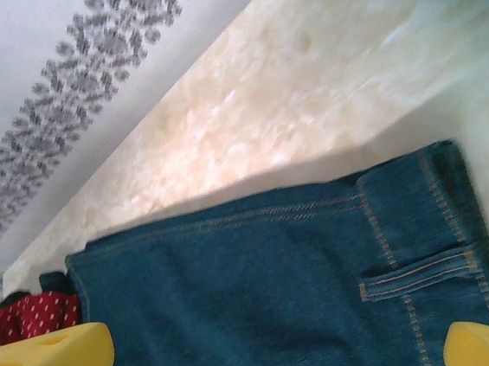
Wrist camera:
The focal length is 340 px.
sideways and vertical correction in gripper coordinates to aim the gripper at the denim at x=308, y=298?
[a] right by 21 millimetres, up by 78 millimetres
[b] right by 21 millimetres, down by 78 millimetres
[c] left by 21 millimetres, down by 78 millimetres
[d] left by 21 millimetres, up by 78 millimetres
b
